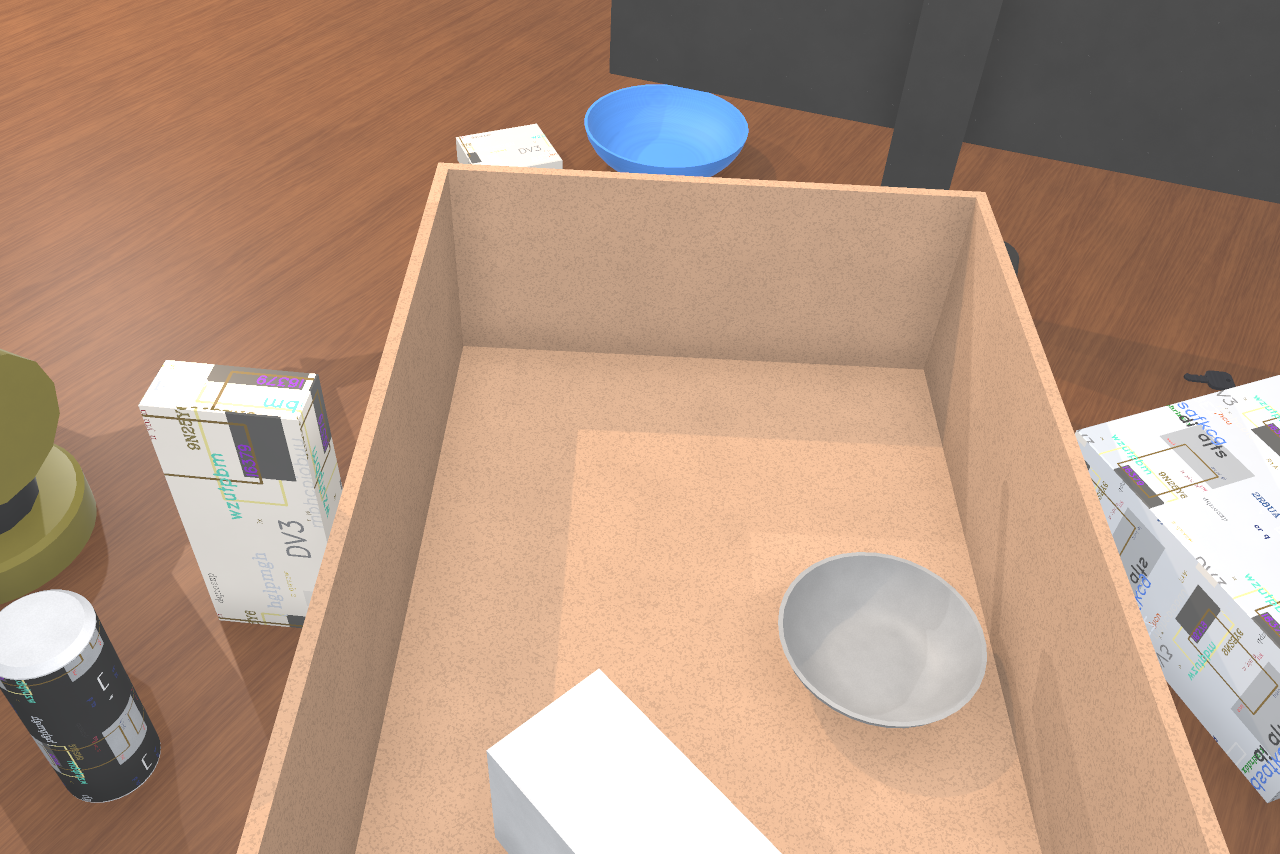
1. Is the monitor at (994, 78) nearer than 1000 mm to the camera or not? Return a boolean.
true
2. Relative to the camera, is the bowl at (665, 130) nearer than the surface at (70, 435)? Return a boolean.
false
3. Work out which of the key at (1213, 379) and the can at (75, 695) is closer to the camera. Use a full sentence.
Comparing the key at (1213, 379) and the can at (75, 695), the smaller distance from the camera belongs to the can.
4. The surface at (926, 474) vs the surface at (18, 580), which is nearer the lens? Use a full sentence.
In the comparison between the surface at (926, 474) and the surface at (18, 580), the closer to the camera is the surface at (18, 580).
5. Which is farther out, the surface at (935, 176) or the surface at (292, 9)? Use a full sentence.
In this photo, of the surface at (935, 176) and the surface at (292, 9), the more distant one is the surface at (292, 9).
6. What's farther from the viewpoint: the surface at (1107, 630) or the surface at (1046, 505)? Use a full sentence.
From the camera's viewpoint, the farther of the surface at (1107, 630) and the surface at (1046, 505) is the surface at (1046, 505).
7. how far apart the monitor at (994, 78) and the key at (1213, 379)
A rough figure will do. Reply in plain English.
Straight-line distance, the monitor at (994, 78) to the key at (1213, 379): 317 mm.
